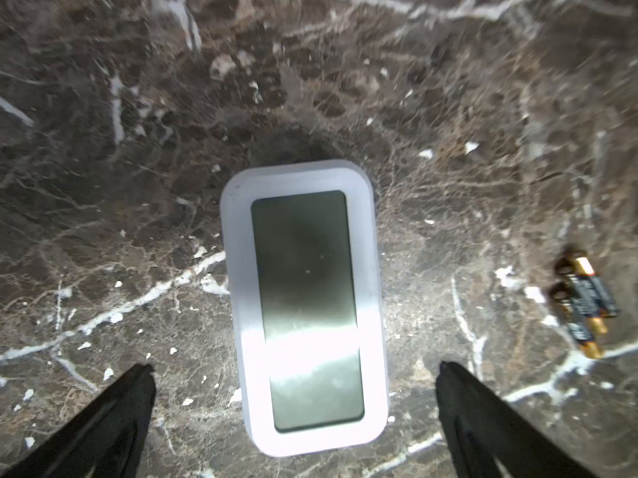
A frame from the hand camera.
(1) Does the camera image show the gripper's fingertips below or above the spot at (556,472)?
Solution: above
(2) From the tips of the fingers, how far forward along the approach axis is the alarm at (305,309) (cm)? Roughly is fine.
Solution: 4 centimetres
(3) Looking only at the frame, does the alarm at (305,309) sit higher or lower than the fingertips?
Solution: higher
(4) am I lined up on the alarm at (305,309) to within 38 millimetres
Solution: yes
